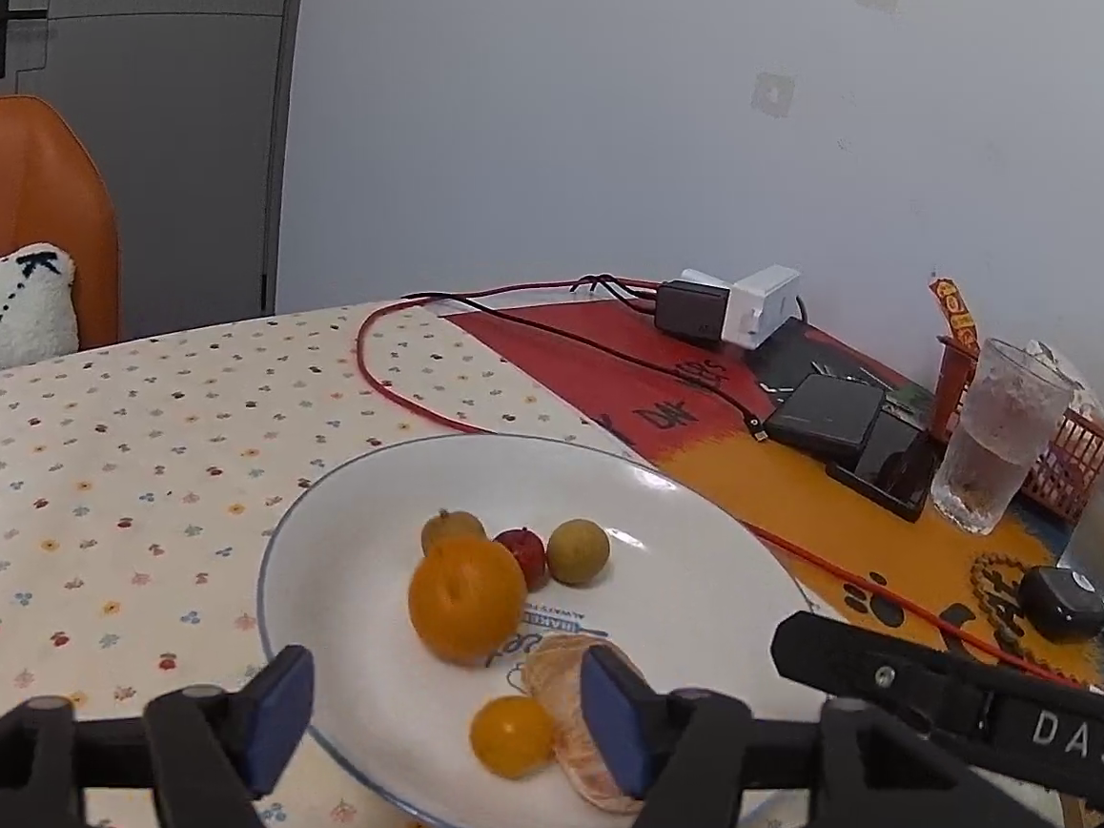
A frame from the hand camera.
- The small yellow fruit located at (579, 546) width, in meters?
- 0.026m
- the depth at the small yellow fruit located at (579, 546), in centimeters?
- 28.5cm
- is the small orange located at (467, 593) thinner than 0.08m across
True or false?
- true
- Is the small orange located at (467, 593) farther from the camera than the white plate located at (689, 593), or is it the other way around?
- the white plate
